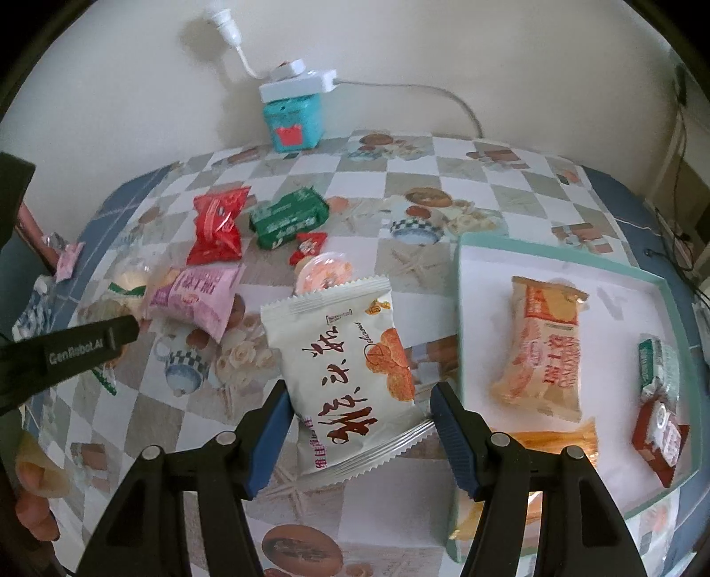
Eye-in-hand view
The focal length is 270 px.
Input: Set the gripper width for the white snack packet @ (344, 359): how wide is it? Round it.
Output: The white snack packet @ (344, 359): about 0.05 metres.
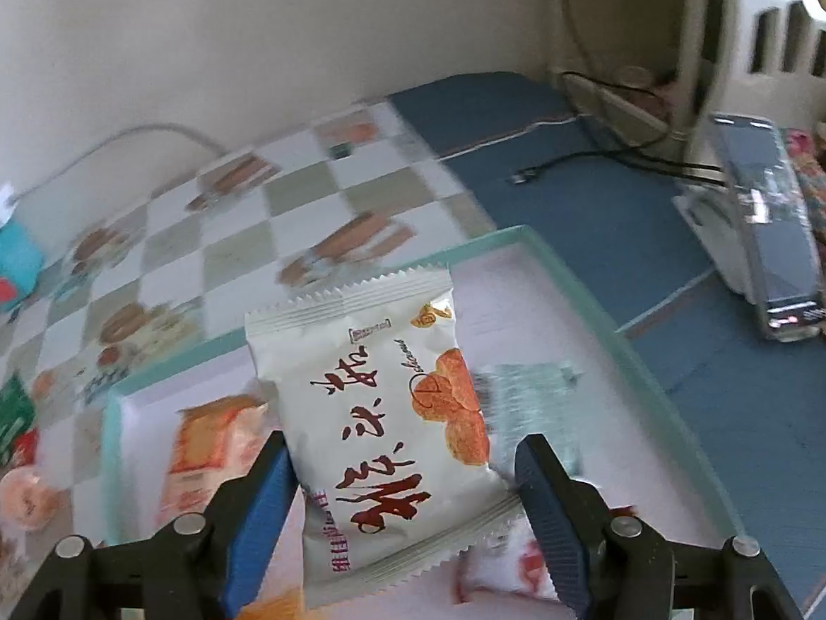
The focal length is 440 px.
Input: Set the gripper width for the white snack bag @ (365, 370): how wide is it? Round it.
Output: The white snack bag @ (365, 370): about 0.05 metres.
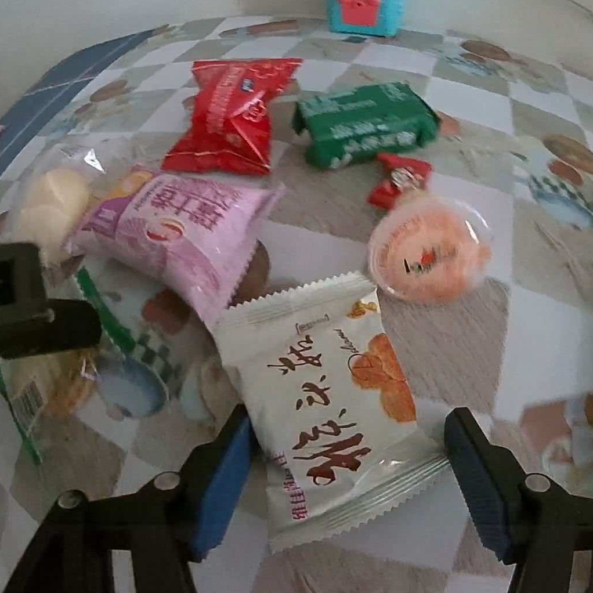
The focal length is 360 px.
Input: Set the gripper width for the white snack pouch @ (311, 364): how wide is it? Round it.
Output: The white snack pouch @ (311, 364): about 0.05 metres.
